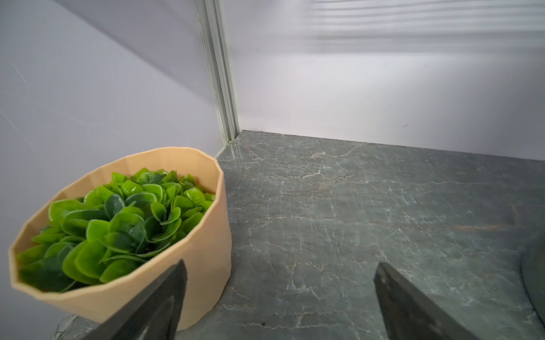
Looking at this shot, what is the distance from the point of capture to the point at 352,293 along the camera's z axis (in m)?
0.202

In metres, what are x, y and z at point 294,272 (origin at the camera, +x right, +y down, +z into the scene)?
(0.021, 0.113, 0.221)

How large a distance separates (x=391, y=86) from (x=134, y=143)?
0.451 metres

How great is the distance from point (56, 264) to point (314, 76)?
1.379 ft

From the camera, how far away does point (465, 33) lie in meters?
0.301

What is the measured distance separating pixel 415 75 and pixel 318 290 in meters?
0.375

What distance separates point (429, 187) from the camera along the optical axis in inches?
12.28

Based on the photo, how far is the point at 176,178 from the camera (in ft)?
0.584

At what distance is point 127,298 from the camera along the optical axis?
0.356ft

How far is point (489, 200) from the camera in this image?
28.5 cm

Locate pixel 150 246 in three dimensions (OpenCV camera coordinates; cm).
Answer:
(-8.4, 5.0, 12.8)

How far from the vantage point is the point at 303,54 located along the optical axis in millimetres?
381

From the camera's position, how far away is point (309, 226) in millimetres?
268

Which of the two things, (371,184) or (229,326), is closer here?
(229,326)

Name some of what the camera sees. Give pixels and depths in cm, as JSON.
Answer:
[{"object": "plant pot", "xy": [206, 250], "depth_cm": 14.1}]

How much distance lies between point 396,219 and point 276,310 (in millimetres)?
196

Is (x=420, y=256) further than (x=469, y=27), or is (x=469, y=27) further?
(x=469, y=27)

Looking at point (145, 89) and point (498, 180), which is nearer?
point (145, 89)
